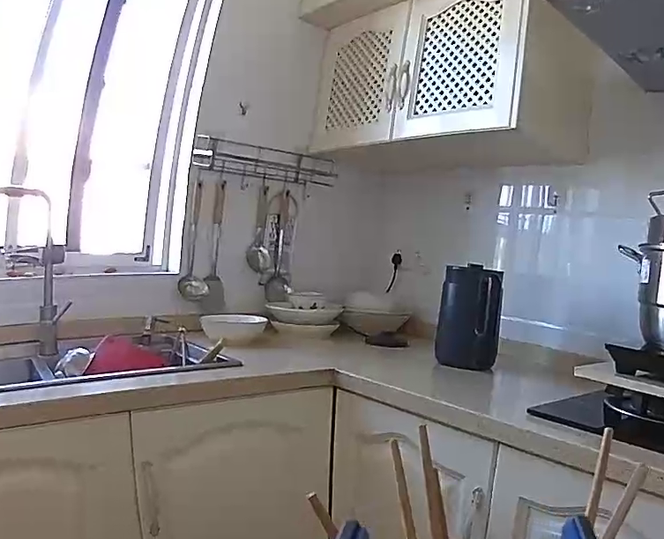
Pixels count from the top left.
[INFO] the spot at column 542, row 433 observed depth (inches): 27.4
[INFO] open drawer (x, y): not in frame
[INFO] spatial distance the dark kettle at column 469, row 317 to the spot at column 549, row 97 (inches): 21.6
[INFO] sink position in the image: column 16, row 372
